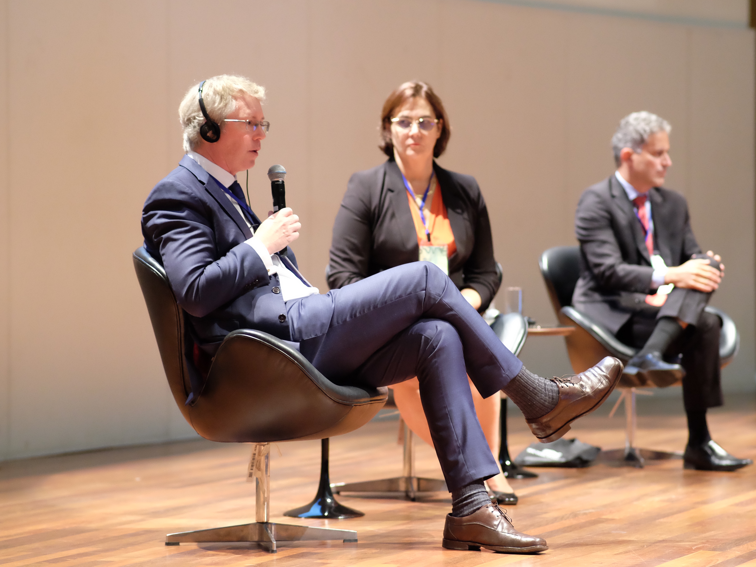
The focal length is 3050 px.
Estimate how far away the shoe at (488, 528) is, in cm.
782.0
